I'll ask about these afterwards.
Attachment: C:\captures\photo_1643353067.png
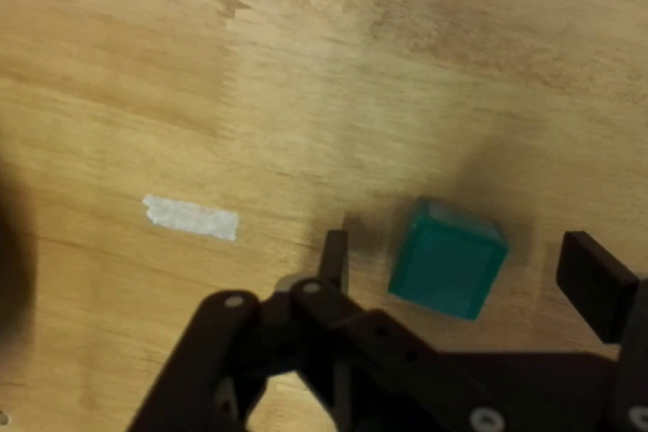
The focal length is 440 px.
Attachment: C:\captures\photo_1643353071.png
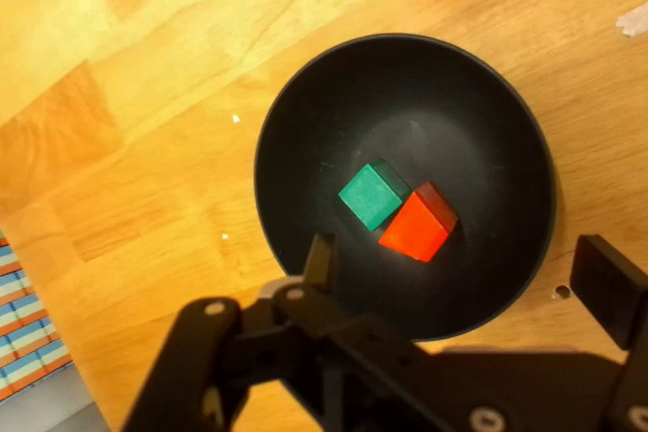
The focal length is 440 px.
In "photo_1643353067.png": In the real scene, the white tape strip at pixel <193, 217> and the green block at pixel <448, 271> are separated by 0.109 m, point to point.
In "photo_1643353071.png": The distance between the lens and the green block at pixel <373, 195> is 0.272 m.
